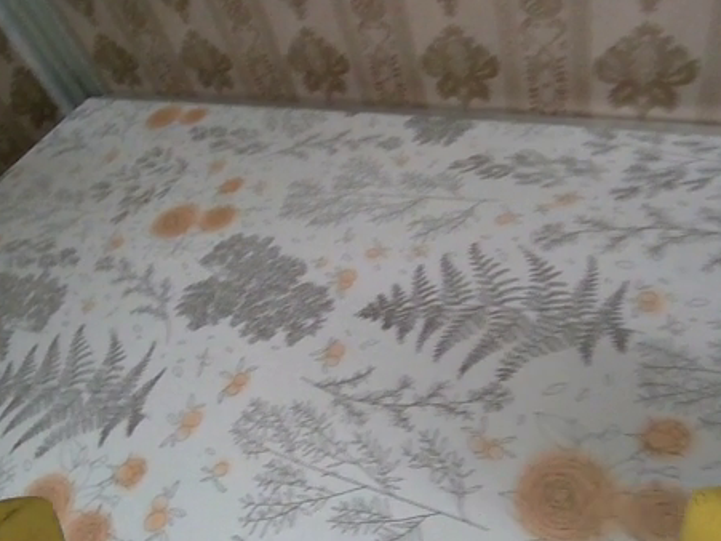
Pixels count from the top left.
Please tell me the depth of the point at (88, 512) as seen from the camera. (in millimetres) 347 millimetres
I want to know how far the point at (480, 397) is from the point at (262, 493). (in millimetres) 125 millimetres
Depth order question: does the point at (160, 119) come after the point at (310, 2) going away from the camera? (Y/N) Y
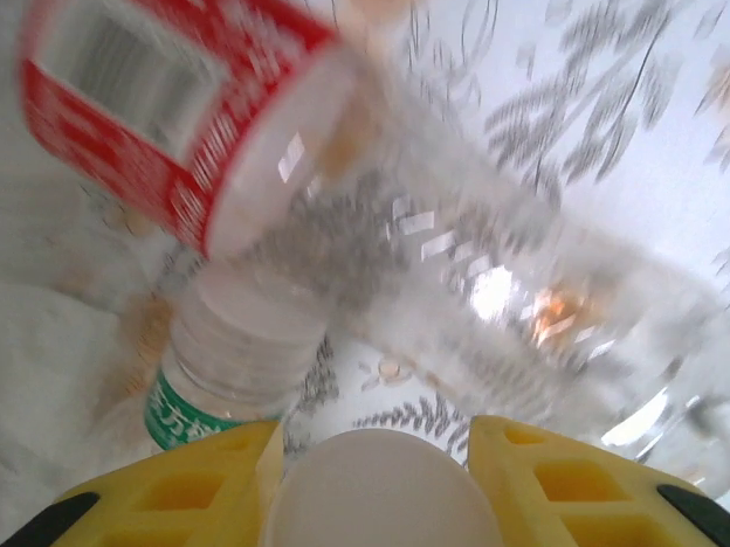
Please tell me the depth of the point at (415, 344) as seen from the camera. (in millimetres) 155 millimetres
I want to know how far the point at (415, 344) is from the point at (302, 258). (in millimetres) 48 millimetres
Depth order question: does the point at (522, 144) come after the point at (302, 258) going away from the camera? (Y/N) N
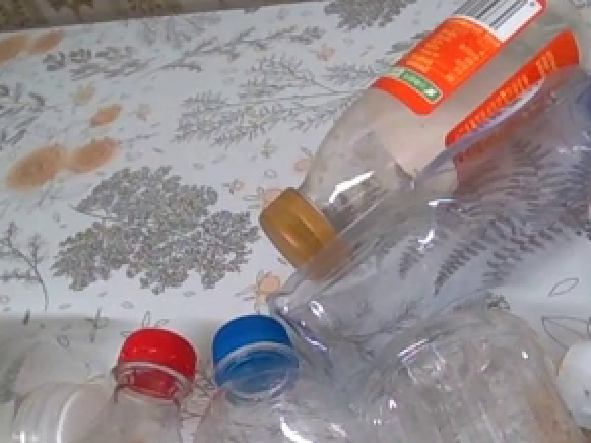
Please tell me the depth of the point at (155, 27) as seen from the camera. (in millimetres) 579 millimetres
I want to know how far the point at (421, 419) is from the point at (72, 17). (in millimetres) 548 millimetres
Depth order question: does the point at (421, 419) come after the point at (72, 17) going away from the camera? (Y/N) N
